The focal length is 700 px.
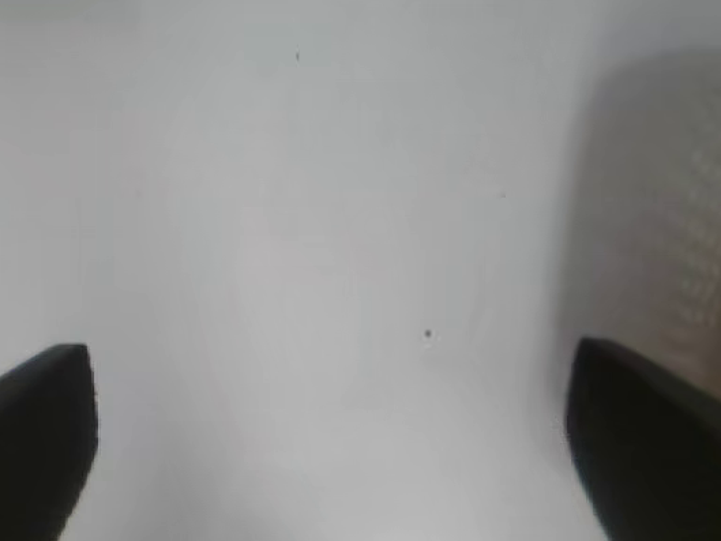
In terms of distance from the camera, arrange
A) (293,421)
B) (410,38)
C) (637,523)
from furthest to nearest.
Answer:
(293,421), (410,38), (637,523)

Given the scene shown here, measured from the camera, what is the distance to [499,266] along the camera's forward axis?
0.312 meters

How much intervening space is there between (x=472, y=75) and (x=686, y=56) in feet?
0.277

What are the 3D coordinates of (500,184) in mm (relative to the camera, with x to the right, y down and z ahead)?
(60, -37, 301)

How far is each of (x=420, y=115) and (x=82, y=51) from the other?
14.4cm

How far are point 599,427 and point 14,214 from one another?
279 mm

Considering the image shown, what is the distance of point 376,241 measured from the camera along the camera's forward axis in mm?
310

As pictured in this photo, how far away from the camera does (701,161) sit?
296 millimetres

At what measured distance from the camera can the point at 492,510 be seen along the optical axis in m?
0.346

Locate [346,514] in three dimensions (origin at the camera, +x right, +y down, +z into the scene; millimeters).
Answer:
(-7, 119, 349)

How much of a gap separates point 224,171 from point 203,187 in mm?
12

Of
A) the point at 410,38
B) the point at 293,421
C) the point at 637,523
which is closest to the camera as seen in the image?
the point at 637,523

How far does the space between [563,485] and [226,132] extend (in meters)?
0.226

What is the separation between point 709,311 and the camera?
315mm

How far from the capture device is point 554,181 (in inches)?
11.82

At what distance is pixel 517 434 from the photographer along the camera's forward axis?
1.097 ft

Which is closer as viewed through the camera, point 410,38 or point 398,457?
point 410,38

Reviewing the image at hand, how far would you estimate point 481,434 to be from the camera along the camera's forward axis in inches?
13.19

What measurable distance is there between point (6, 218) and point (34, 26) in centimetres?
8.5

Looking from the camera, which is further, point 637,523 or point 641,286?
point 641,286

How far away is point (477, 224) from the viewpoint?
1.005ft

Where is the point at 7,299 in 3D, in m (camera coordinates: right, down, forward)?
(-0.163, 0.013, 0.323)
